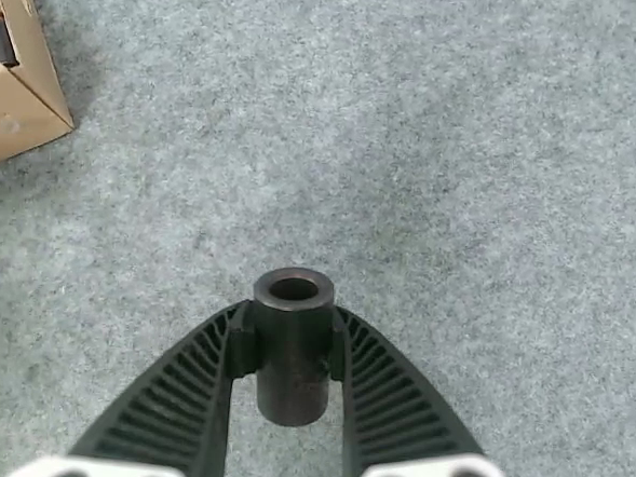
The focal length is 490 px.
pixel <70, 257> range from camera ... 28 centimetres
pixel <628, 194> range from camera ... 29 centimetres
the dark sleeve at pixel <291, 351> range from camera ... 12 centimetres
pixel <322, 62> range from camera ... 32 centimetres
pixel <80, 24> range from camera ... 33 centimetres
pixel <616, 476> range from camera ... 25 centimetres
